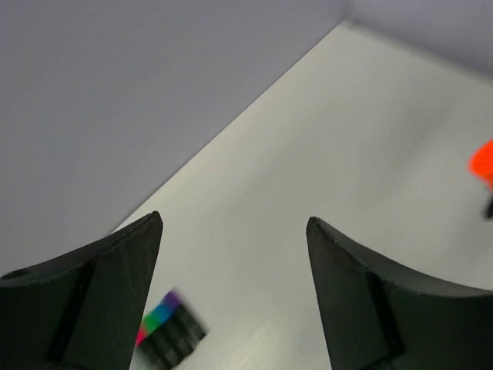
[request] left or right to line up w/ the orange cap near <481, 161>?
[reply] Right.
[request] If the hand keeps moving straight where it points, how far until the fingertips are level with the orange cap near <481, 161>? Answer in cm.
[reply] Approximately 3.8 centimeters.
